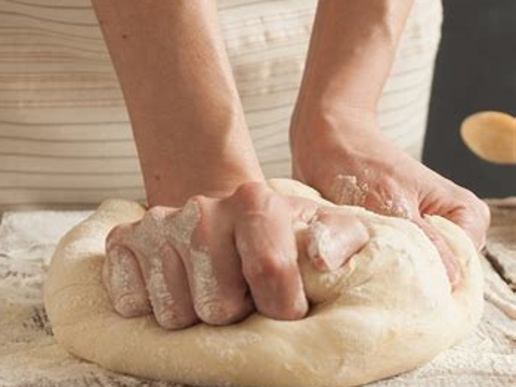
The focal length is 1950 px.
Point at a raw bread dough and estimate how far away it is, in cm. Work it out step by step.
Position in the image: (269, 352)
Edge pixels: (51, 319), (479, 307)
Size in pixels = sqrt((479 - 51)**2 + (319 - 307)**2) = 428 px
True size ~ 24.0 cm
Depth = focal length * true size / size in pixels = 1950 * 24.0 / 428 = 109.3 cm
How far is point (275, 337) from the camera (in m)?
1.070
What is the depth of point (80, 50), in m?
1.563
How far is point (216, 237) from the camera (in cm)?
107.9
